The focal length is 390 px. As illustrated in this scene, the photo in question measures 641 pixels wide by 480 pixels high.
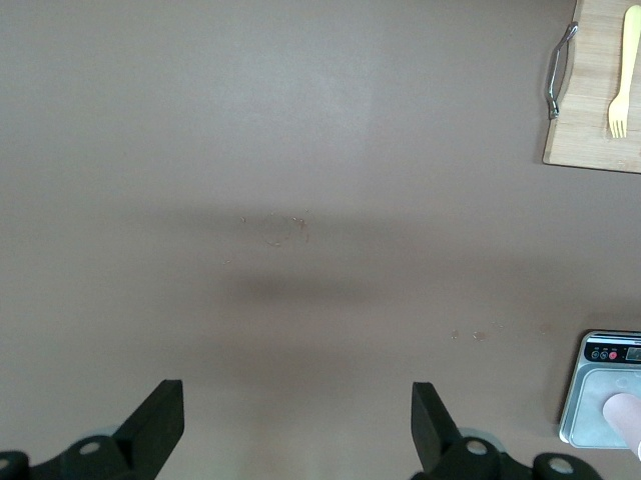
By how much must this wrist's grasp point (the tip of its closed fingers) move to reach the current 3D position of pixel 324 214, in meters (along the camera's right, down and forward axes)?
(0.011, -0.104, 0.379)

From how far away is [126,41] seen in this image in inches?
18.76

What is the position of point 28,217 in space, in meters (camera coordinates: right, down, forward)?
(-0.400, -0.037, 0.522)

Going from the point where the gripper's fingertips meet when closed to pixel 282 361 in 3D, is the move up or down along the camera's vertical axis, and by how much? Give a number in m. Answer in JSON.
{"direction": "down", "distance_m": 0.118}

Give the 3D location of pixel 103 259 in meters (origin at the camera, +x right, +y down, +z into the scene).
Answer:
(-0.309, 0.021, 0.542)

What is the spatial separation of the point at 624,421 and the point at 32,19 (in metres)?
0.952

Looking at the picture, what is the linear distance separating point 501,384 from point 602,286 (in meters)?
0.219

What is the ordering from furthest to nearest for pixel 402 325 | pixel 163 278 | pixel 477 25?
pixel 402 325 → pixel 163 278 → pixel 477 25

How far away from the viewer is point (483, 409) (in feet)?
2.091

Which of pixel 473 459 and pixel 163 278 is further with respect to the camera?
pixel 163 278

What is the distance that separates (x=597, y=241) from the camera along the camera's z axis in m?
0.575

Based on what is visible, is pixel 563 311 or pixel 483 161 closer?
pixel 483 161

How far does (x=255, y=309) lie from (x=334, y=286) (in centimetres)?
12.0

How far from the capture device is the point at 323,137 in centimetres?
51.8

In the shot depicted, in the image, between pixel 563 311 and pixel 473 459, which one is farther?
pixel 563 311

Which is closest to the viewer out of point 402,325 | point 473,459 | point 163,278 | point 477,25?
point 473,459

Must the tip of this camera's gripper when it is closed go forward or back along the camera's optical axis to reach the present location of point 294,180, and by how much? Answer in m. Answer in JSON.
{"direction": "forward", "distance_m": 0.366}

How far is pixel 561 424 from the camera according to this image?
0.631 metres

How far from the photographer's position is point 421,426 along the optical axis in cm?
13.6

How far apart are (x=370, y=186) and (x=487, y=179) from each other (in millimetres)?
166

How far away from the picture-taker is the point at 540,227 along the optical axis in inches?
22.24

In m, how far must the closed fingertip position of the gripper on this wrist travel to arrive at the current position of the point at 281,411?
0.501

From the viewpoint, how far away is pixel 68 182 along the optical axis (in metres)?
0.514

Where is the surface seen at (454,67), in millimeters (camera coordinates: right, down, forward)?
(171, -232, 504)

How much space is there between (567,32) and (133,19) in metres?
0.549

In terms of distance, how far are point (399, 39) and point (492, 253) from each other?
1.064 ft

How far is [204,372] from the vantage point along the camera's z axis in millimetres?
593
